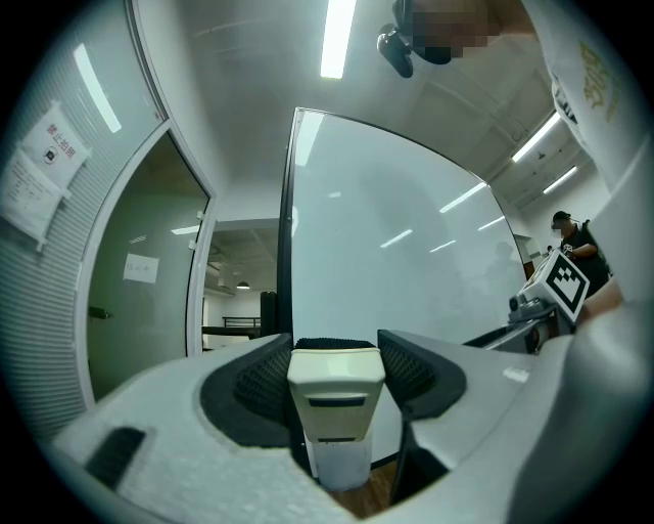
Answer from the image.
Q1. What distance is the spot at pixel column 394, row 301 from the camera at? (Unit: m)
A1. 0.24

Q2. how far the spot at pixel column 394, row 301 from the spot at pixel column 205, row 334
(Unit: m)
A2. 1.82

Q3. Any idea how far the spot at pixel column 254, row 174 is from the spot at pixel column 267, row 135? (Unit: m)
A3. 0.66

